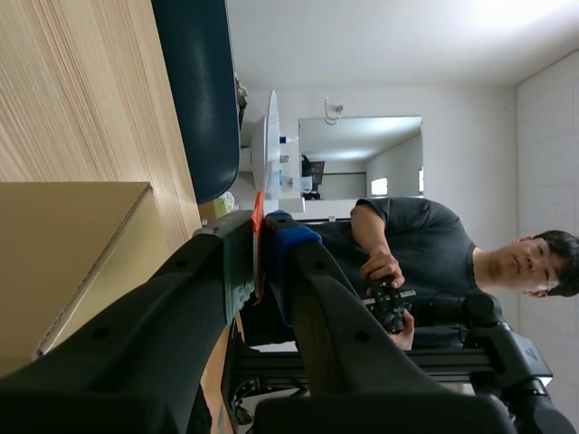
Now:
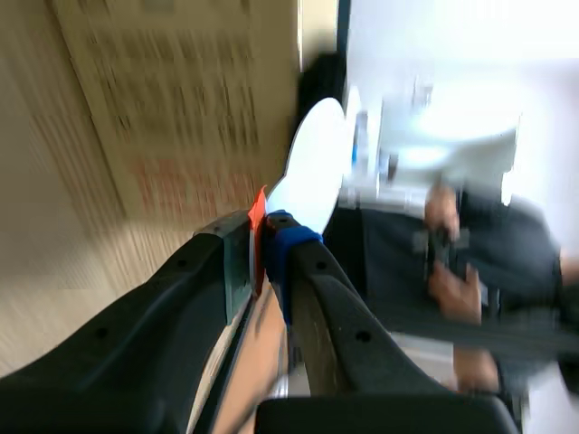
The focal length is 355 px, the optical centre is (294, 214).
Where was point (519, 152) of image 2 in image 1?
[427, 157]
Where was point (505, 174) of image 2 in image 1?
[417, 177]
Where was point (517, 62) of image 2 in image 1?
[412, 78]
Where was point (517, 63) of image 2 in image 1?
[412, 78]
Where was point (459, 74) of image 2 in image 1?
[364, 91]
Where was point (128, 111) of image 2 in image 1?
out of view
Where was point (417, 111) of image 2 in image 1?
[332, 128]
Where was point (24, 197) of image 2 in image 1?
out of view
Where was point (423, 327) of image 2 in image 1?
hidden
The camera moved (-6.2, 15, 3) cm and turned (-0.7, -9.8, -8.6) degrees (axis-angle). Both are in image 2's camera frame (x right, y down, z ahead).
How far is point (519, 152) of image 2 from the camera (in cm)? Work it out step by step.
In image 1: (427, 157)
Lens distortion: small
With the camera's turn undone = (427, 157) rotated by (0.7, 9.8, 8.6) degrees = (510, 175)
Disparity in y = 175 - 152 = 23 px
Pixels from centre = 175 - 214 = -39 px
Depth = (focal length * move down - pixels from centre * move ahead) / disparity = (355 * 15 - (-39) * 3) / 23 = (5325 - (-117)) / 23 = 5442 / 23 = 236.6 cm
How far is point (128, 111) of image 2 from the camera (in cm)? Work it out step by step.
In image 1: out of view, so can't triangulate
Depth by eye ~ 15.9 cm
